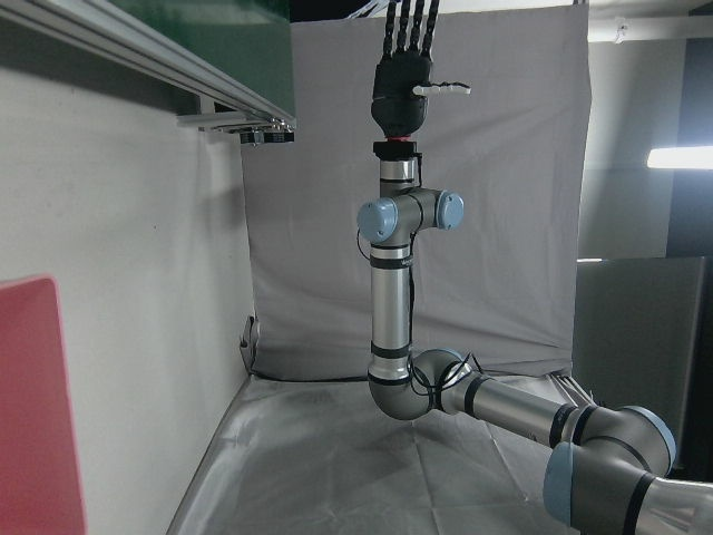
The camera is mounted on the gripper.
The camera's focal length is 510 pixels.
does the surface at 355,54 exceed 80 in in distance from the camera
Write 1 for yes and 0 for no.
0
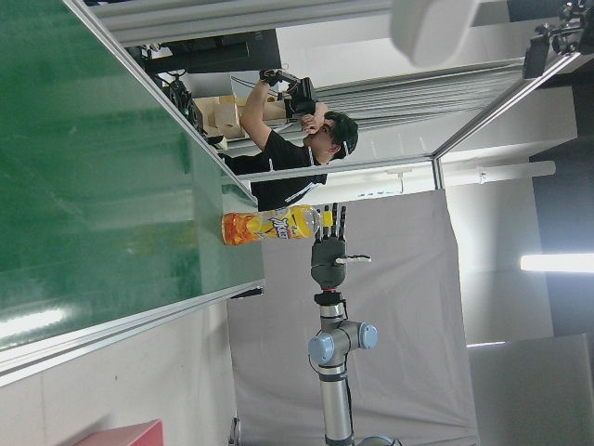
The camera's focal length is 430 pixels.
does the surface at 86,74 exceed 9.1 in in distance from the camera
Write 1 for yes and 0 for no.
1
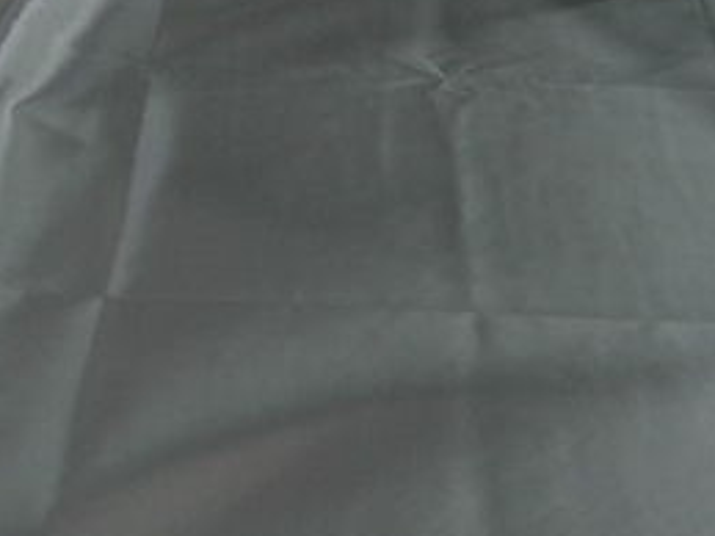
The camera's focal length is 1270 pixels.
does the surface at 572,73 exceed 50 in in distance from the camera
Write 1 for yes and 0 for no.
0
